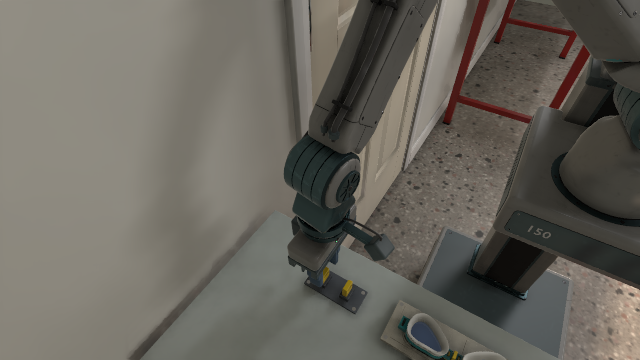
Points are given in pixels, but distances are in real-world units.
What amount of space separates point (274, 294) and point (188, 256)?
154mm

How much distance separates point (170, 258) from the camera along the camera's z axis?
534 mm

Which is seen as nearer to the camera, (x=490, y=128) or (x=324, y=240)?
(x=324, y=240)

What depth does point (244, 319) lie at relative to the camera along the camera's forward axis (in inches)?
22.14

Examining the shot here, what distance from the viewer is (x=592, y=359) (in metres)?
1.199

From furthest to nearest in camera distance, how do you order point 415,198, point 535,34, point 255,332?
1. point 535,34
2. point 415,198
3. point 255,332

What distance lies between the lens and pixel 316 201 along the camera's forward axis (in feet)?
1.241

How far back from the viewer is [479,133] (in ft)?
6.588

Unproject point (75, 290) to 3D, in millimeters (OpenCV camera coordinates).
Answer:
(-286, 129, 411)

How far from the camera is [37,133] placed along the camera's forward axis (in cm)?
31.3

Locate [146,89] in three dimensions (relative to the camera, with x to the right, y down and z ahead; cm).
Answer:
(-19.2, -10.0, 38.8)

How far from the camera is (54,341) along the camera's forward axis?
0.414m

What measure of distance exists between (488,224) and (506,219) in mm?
1096

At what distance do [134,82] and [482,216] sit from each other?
5.186 ft

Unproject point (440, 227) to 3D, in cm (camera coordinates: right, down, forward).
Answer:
(54.0, 21.3, 157.6)

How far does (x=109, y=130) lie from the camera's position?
37.0cm

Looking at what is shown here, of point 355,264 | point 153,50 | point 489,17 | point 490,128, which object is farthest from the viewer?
point 489,17

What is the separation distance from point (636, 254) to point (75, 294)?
0.749 m

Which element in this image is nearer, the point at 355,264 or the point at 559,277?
the point at 355,264

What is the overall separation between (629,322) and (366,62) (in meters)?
1.572

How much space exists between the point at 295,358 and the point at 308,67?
481mm

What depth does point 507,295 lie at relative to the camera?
109.8cm

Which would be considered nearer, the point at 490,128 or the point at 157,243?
the point at 157,243
